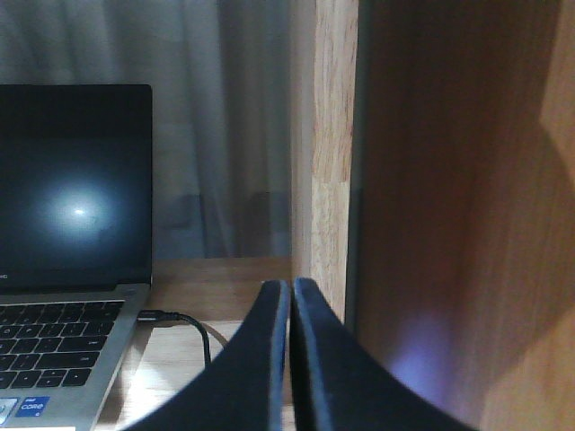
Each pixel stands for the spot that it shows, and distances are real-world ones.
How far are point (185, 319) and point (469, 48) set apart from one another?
35.0cm

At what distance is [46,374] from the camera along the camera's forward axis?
14.00 inches

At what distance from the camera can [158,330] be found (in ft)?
1.438

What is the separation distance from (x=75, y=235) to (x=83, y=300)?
0.224 ft

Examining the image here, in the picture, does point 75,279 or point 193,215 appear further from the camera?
point 193,215

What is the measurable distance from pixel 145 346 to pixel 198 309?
0.073m

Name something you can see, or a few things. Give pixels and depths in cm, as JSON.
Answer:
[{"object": "side panel", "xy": [449, 225], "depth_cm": 35.6}]

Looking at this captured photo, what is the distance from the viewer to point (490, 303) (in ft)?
1.040

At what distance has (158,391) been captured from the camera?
1.204ft

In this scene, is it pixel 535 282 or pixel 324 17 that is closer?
pixel 324 17

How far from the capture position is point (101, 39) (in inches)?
22.27

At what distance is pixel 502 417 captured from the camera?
32.6 centimetres

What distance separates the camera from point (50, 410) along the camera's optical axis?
323mm

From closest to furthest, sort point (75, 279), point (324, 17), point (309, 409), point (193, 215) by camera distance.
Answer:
point (309, 409)
point (324, 17)
point (75, 279)
point (193, 215)

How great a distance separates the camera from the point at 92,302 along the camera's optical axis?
46.0 cm

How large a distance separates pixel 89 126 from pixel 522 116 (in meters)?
0.402

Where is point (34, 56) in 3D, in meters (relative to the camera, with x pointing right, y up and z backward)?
(-0.312, 0.181, -0.563)

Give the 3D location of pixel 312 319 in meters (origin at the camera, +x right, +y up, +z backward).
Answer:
(0.005, -0.024, -0.090)
